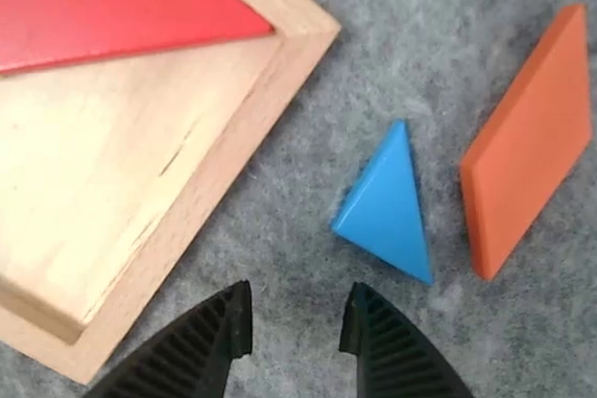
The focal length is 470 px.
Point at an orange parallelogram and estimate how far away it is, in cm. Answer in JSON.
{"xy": [528, 141], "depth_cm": 12.4}
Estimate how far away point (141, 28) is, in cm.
11.3
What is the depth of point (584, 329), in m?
0.15
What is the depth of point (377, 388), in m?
0.09
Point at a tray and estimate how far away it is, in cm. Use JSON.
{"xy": [99, 151], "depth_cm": 12.6}
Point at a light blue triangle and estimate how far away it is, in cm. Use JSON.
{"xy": [388, 207], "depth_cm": 12.8}
